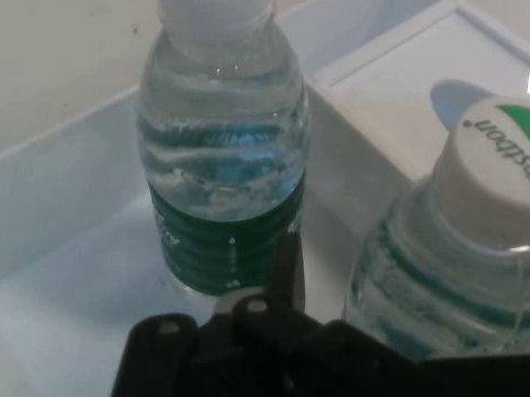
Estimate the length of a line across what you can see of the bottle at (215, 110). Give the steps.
Physical size ≈ 5.5 cm
Edges: (138, 110), (307, 110)
Size in pixels = 307 - 138 = 169 px
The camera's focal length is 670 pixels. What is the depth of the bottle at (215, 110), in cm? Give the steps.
Depth = focal length * physical size / size in pixels = 670 * 5.5 / 169 = 21.8 cm
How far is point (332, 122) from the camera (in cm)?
30.3
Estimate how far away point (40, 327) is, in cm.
30.1
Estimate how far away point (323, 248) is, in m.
0.338
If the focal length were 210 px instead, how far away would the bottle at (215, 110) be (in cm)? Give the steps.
Depth = focal length * physical size / size in pixels = 210 * 5.5 / 169 = 6.8 cm
